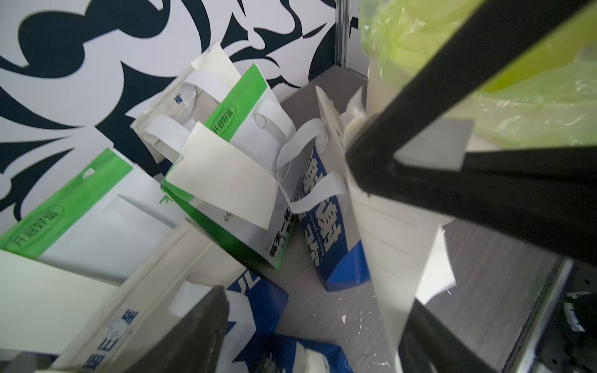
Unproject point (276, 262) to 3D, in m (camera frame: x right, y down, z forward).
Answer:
(-0.050, 0.141, 0.379)

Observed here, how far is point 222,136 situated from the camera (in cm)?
24.8

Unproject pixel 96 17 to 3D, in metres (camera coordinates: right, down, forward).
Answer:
(-0.341, -0.248, 0.341)

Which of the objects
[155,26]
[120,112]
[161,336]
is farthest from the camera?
[120,112]

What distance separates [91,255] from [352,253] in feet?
1.004

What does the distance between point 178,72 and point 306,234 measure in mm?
431

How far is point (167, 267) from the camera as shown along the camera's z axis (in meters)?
0.183

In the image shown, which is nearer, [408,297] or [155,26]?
[408,297]

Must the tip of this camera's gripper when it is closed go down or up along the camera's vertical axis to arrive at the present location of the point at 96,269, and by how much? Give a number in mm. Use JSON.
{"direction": "down", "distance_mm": 50}

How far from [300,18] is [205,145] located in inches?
21.57

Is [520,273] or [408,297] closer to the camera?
[408,297]

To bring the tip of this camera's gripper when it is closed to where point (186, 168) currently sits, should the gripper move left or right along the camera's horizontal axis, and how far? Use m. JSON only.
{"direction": "left", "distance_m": 0.121}

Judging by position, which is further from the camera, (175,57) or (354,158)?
(175,57)

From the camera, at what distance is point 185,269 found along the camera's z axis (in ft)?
0.633

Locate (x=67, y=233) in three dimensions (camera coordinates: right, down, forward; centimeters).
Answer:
(-25.7, 5.5, 22.7)

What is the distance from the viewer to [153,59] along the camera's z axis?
1.376ft

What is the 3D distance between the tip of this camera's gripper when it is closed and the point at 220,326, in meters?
0.038

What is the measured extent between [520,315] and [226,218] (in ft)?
1.537

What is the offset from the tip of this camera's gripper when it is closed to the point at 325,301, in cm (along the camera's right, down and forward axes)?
(3.7, 15.0, 27.2)

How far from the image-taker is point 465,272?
368 millimetres

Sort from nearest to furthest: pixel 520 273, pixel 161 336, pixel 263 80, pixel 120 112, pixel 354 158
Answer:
pixel 354 158 → pixel 161 336 → pixel 263 80 → pixel 520 273 → pixel 120 112

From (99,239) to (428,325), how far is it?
0.336 m

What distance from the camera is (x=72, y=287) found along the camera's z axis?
8.97 inches

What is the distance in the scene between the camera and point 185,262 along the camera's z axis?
192 millimetres

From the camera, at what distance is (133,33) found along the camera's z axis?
38.0 cm

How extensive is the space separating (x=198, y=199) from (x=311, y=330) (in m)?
0.277

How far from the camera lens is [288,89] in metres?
0.702
